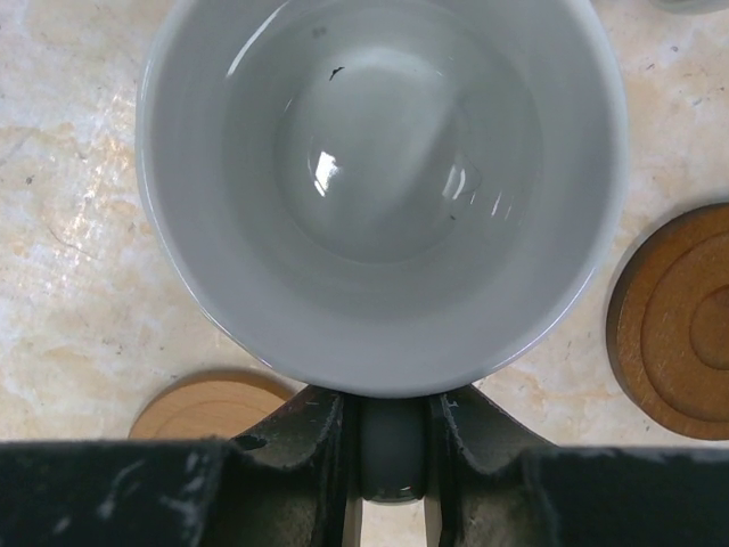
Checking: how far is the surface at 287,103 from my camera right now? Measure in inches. About 6 inches.
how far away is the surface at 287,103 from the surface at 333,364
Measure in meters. About 0.08 meters.
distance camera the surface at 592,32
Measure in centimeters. About 8 centimeters.
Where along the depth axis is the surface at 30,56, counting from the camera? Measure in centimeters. About 20 centimeters.
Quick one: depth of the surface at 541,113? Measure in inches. About 4 inches.
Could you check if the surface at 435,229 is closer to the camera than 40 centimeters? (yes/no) Yes.
